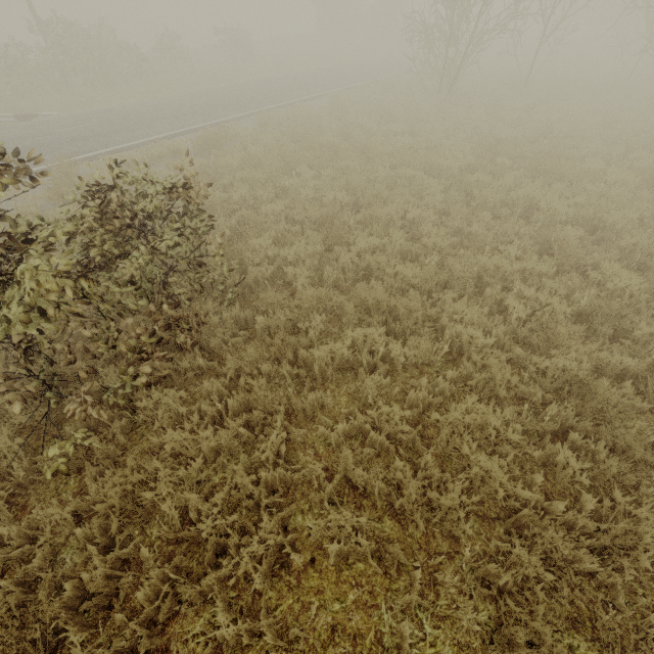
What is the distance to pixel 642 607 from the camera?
106 inches

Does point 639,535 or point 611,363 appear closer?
point 639,535

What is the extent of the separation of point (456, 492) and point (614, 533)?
146cm

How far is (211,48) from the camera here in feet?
104

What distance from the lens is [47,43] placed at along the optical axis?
59.8 ft

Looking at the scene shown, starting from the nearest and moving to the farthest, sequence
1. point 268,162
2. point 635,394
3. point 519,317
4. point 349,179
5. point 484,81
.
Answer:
1. point 635,394
2. point 519,317
3. point 349,179
4. point 268,162
5. point 484,81

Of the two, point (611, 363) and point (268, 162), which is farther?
point (268, 162)

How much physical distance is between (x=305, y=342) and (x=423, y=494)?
221 cm

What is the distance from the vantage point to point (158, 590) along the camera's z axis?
274 centimetres

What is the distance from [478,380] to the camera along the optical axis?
161 inches

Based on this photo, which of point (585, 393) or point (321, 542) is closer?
point (321, 542)

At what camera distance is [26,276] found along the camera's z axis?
106 inches

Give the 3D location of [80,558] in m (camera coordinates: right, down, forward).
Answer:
(-2.10, 1.97, 2.78)

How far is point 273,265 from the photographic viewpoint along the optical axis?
6.34 m

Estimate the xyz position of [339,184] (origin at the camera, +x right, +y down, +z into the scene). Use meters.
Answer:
(0.31, -3.47, 7.95)

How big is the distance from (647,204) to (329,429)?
887 cm

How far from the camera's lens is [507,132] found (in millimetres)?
11547

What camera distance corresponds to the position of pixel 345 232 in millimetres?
6500

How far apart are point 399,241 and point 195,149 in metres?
9.47

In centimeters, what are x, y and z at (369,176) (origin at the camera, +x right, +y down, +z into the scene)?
(120, -428, 929)

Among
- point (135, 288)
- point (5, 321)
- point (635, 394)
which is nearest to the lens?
point (5, 321)

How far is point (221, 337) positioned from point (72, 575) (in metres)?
2.81
